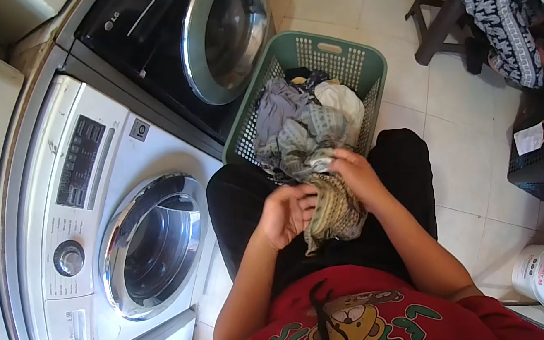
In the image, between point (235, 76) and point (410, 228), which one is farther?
point (235, 76)

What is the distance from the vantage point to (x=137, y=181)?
19.75 inches

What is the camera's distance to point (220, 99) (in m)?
0.763

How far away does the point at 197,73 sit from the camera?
1.971 ft

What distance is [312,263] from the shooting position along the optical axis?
0.386m

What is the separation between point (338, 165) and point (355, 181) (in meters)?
0.039

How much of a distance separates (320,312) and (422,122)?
1.008 meters

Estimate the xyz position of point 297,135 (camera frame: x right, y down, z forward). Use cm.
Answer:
(7.7, -10.8, 78.4)

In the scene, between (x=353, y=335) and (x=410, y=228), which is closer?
(x=353, y=335)

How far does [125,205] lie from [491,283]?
1.424 meters

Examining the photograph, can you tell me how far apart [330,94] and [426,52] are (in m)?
0.620

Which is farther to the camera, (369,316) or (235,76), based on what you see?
(235,76)

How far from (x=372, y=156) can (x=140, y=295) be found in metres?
0.740

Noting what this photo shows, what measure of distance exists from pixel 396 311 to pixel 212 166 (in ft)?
2.168

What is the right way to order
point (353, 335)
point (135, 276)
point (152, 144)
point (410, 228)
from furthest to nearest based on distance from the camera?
point (135, 276)
point (152, 144)
point (410, 228)
point (353, 335)

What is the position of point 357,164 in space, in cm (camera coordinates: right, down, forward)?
(13.0, -0.8, 37.5)

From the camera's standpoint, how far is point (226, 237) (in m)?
0.552

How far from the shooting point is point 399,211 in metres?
0.330

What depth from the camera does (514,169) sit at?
778 mm

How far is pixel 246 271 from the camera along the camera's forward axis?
36.1cm

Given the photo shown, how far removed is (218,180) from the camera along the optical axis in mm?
619

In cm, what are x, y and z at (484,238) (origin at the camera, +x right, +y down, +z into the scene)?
(95.2, 31.5, 83.0)

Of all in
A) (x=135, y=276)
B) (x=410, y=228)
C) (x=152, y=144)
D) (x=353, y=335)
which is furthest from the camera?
(x=135, y=276)
